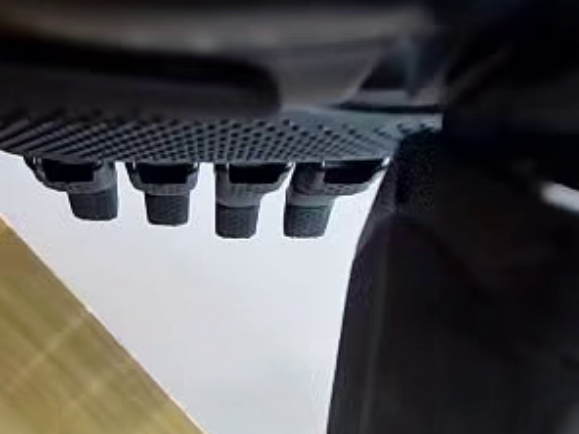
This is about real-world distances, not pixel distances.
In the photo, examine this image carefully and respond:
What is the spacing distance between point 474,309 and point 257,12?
0.034 metres

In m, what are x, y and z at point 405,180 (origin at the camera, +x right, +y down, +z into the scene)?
(0.012, -0.004, 0.064)

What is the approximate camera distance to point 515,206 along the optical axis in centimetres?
5.6

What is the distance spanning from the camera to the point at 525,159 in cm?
5.6

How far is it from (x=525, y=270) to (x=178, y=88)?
1.40 inches

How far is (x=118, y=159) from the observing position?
0.262ft

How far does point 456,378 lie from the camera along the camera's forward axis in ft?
0.192

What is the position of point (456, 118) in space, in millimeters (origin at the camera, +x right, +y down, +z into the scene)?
(16, -9, 60)

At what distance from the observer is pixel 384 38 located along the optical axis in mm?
52

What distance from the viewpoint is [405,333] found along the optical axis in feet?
0.204

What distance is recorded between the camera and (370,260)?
0.067 meters

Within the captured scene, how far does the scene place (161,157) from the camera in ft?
0.256

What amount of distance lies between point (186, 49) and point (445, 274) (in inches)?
1.29

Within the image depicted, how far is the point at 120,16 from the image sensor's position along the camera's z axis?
1.90 inches

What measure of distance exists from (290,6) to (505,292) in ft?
0.105

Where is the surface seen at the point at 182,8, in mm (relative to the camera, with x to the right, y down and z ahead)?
(-9, -17, 48)
